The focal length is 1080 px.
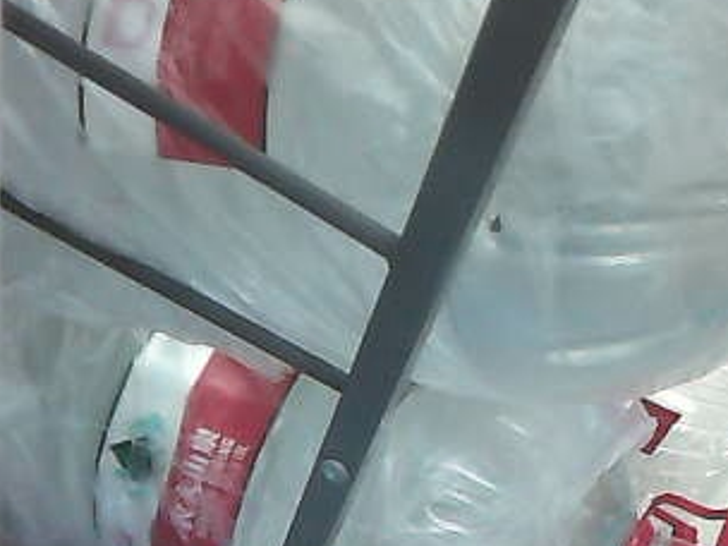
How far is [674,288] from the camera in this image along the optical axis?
41.5 cm

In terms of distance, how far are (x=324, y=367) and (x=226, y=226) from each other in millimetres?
76

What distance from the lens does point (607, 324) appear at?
42.1 centimetres

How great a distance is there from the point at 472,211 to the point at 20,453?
1.476ft

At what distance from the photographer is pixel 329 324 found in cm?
47.7

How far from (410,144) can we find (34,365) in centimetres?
37.5

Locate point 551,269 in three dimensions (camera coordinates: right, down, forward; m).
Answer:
(0.071, -0.002, 0.410)

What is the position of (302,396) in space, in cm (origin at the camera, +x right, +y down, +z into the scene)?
(-3.5, 7.1, 63.4)

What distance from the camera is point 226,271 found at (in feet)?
1.61

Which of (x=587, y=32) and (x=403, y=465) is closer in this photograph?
(x=587, y=32)

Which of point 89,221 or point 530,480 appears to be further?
point 530,480

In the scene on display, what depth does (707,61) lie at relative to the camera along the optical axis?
0.40 meters

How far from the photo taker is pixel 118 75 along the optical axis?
1.382ft

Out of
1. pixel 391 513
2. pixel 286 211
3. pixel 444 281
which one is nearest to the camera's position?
pixel 444 281

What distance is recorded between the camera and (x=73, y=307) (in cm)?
57.7

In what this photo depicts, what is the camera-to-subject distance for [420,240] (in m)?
0.36

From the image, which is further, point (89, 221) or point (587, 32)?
point (89, 221)

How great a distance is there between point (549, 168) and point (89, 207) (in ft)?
0.73

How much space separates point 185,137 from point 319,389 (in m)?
0.22

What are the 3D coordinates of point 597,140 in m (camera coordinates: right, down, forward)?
(0.085, -0.049, 0.392)

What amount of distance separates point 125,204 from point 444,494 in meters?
0.24

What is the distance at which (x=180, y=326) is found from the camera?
21.18 inches

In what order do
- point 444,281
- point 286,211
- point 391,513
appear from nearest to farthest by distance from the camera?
1. point 444,281
2. point 286,211
3. point 391,513
